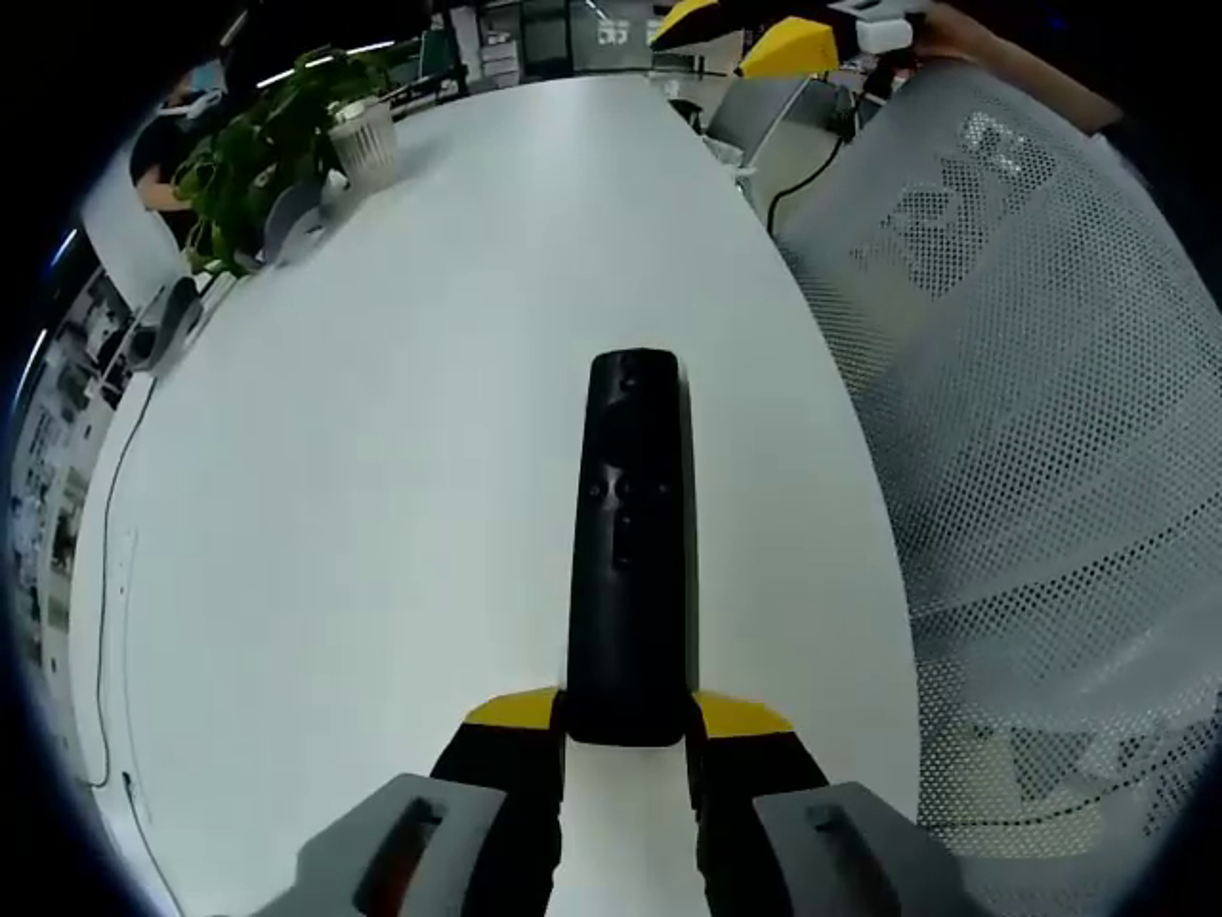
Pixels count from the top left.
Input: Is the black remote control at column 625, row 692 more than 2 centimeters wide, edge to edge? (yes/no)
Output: Yes.
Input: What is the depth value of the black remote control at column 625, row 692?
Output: The black remote control at column 625, row 692 sits about 0.105 meters away.
